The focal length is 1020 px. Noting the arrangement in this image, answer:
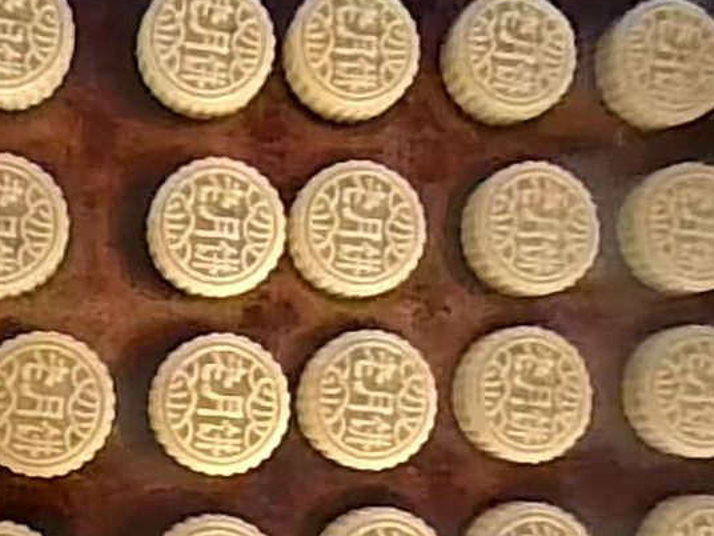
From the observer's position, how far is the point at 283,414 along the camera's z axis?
527mm

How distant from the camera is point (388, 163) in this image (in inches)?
23.24

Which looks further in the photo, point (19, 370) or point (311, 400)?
point (311, 400)

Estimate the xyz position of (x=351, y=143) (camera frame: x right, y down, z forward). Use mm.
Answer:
(-6, -70, 587)

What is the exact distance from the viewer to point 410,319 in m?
0.576

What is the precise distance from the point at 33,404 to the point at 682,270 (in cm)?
36.7

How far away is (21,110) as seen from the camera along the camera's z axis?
52.5 cm

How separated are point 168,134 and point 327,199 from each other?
0.094 metres

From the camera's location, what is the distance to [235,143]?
563mm

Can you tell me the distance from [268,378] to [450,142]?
7.09 inches

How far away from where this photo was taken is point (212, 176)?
1.751 ft

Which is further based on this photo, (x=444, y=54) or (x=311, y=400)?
(x=444, y=54)

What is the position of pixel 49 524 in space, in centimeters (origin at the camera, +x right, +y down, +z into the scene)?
(-15.9, 13.3, 50.3)

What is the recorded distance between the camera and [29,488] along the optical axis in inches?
19.75

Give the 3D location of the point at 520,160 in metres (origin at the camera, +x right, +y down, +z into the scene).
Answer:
(0.090, -0.060, 0.613)

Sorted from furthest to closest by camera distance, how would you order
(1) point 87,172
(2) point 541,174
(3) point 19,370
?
1. (2) point 541,174
2. (1) point 87,172
3. (3) point 19,370

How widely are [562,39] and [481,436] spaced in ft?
0.745

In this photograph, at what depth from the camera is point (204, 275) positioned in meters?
0.524

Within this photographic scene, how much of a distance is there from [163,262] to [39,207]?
70mm

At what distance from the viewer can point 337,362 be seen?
0.540 metres

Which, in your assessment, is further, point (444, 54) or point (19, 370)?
point (444, 54)

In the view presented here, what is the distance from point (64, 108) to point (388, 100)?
177mm

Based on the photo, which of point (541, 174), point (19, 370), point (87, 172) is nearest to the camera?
point (19, 370)
